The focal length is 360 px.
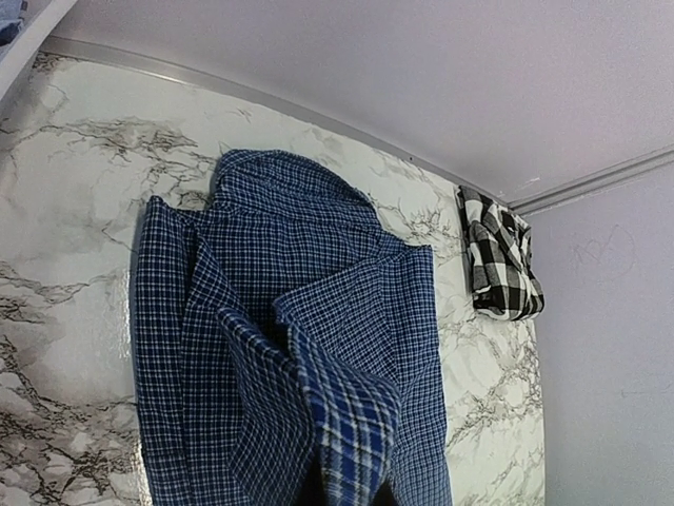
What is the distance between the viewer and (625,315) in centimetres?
55.8

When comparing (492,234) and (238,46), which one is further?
(492,234)

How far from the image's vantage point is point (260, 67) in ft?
1.074

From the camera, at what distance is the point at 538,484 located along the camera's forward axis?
1.821ft

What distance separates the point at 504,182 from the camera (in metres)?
0.658

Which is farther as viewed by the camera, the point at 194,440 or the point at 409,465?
the point at 409,465

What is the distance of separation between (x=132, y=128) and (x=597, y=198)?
0.815 metres

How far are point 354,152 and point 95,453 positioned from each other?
394 mm

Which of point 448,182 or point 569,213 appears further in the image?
point 569,213

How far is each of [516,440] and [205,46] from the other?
71.9 centimetres

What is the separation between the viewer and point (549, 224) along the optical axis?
711 mm

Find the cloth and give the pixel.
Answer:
[348, 443]

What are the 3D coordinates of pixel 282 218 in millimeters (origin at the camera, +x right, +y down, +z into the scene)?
(-54, -36, 310)

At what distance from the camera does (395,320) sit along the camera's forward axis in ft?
1.162

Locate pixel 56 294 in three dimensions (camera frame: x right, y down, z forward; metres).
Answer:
(-0.190, 0.023, 0.181)

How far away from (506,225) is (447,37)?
0.352m

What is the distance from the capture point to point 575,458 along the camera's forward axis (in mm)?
577

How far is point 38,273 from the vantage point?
0.574 feet
